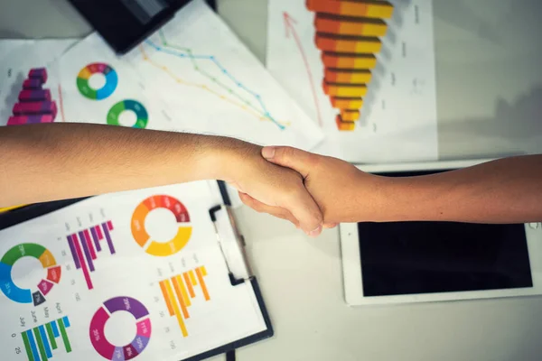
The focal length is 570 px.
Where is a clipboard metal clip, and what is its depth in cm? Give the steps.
Location: (231, 245)
Endpoints: (219, 206), (243, 282)
Size in pixels = √((243 − 219)² + (282 − 206)²) = 80 px
Real size ≈ 10.0 cm
Depth = focal length × real size / size in pixels = 570 × 10.0 / 80 = 71.2 cm
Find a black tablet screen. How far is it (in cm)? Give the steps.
Location: (441, 256)
Endpoints: (361, 258), (527, 256)
Size in pixels = √((527 − 361)² + (258 − 256)²) = 166 px
Real size ≈ 20.5 cm
Depth = focal length × real size / size in pixels = 570 × 20.5 / 166 = 70.4 cm
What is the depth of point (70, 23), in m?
0.758
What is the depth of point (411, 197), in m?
0.676
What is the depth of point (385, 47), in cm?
76.9
